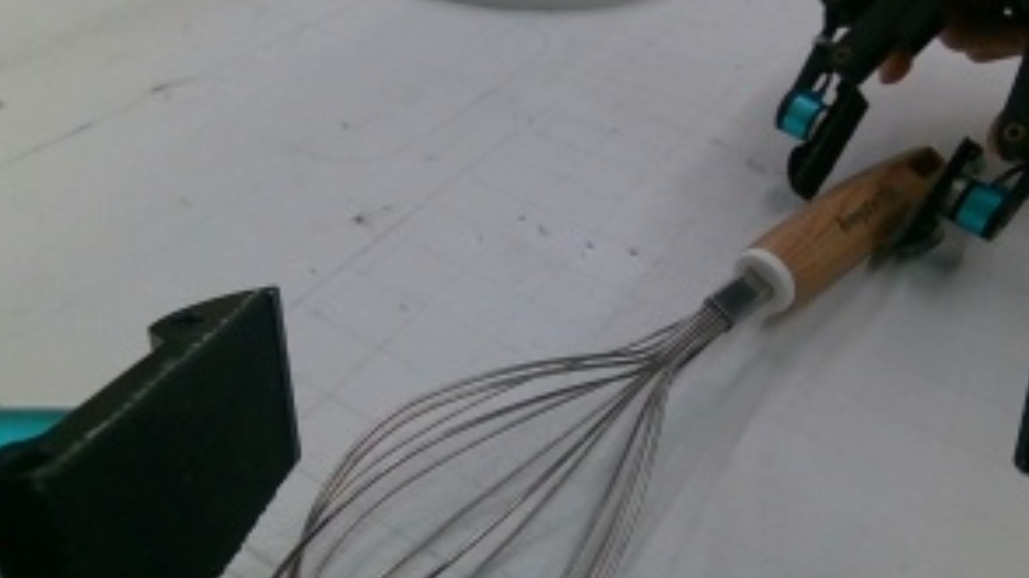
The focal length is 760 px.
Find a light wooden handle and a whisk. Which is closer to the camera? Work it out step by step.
Light wooden handle: at (831, 236), depth ≈ 23.0 cm
Whisk: at (449, 569), depth ≈ 16.2 cm
Depths: 16.2 < 23.0
Answer: whisk
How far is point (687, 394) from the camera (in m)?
0.206
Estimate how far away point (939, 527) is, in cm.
18.3
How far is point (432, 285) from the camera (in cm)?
22.8
